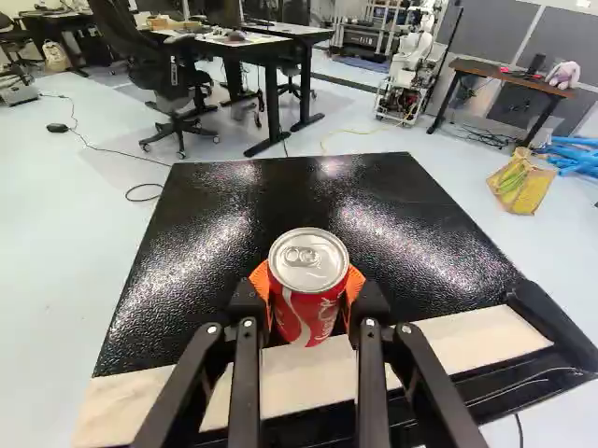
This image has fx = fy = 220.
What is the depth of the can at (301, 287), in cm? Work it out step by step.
Actual size ≈ 5.0 cm
Edge pixels: (270, 287), (344, 287)
Apparent size = 344 − 270 = 74 px
Depth = focal length × actual size ÷ apparent size = 220 × 5.0 ÷ 74 = 14.9 cm
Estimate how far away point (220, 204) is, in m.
0.337
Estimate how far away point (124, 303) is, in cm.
23.1
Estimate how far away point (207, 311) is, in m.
0.230
